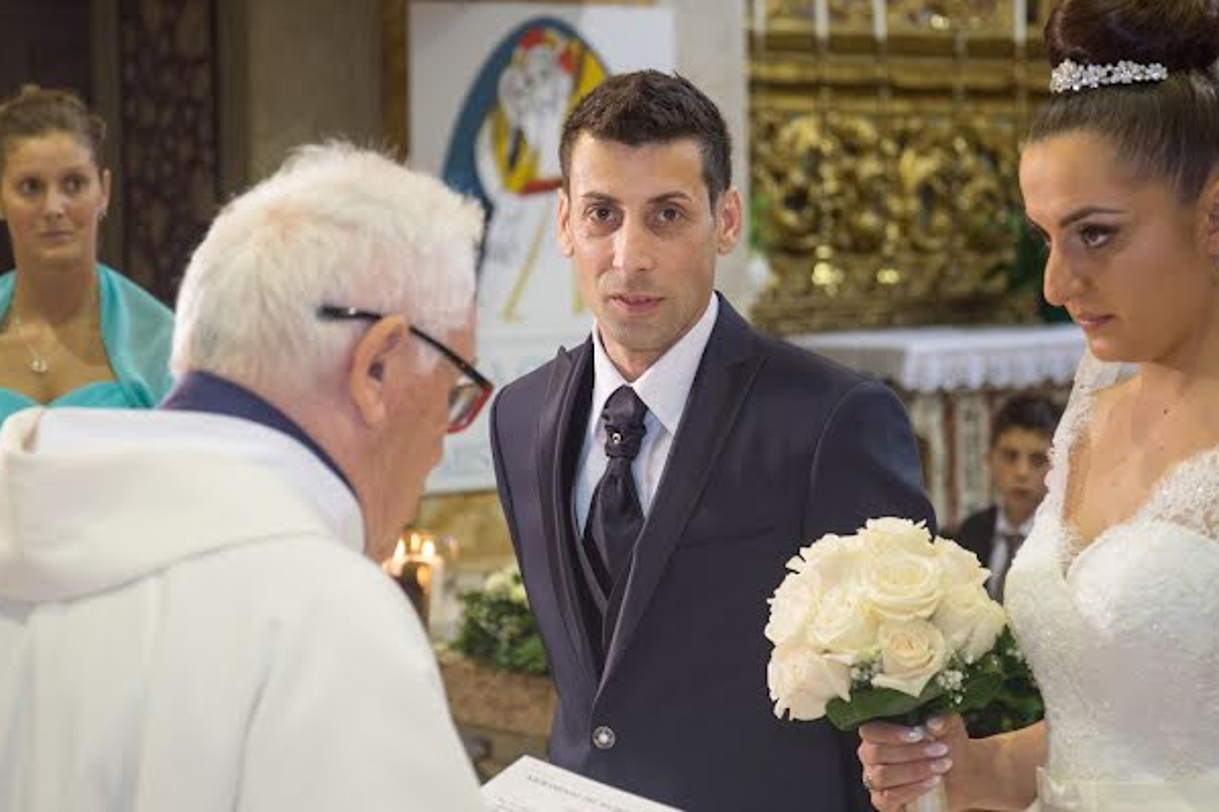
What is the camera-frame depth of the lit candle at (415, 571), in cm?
425.4
